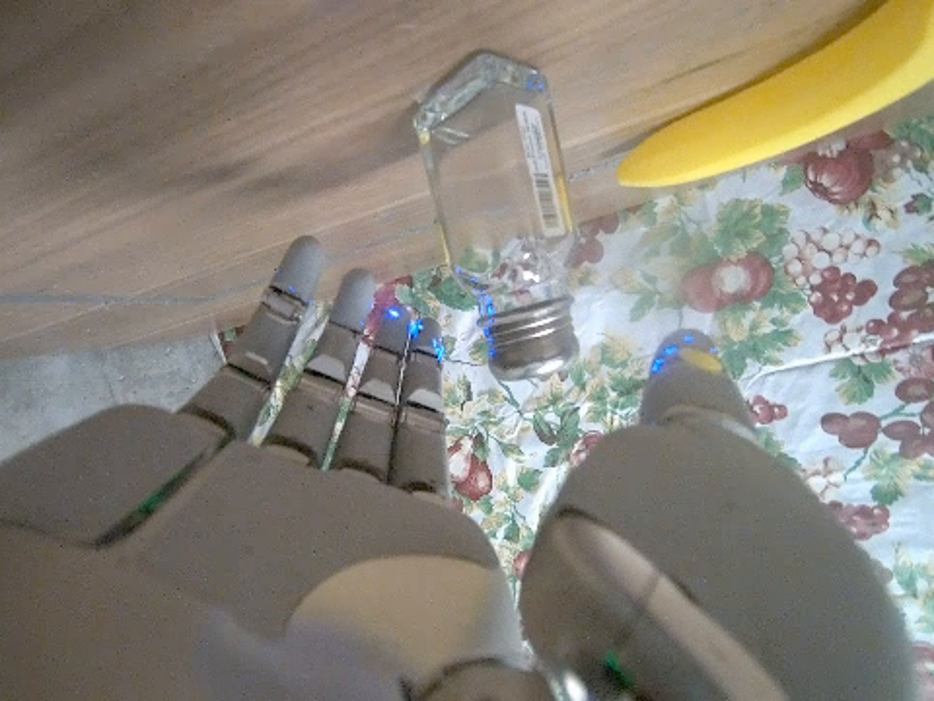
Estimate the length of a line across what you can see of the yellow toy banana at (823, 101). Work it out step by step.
Real size ≈ 3.7 cm
Edges: (799, 59), (841, 132)
Apparent size = sqrt((841 - 799)^2 + (132 - 59)^2) = 84 px
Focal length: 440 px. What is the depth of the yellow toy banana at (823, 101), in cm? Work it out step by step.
Distance from the camera = focal length * real size / apparent size = 440 * 3.7 / 84 = 19.4 cm
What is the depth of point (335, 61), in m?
0.122
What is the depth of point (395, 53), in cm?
12.5
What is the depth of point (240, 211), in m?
0.213
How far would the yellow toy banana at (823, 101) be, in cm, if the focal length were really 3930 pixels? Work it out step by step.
Distance from the camera = focal length * real size / apparent size = 3930 * 3.7 / 84 = 173.1 cm
